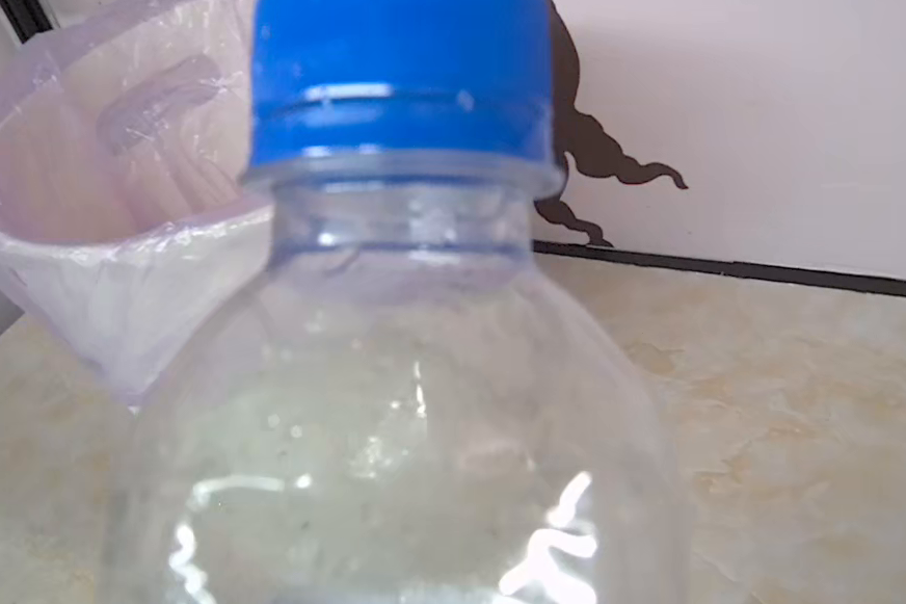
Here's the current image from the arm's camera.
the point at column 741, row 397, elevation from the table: 0.000m.
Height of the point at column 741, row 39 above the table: 0.159m.
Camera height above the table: 0.412m.
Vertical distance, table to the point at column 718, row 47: 0.154m.
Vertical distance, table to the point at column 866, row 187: 0.053m.
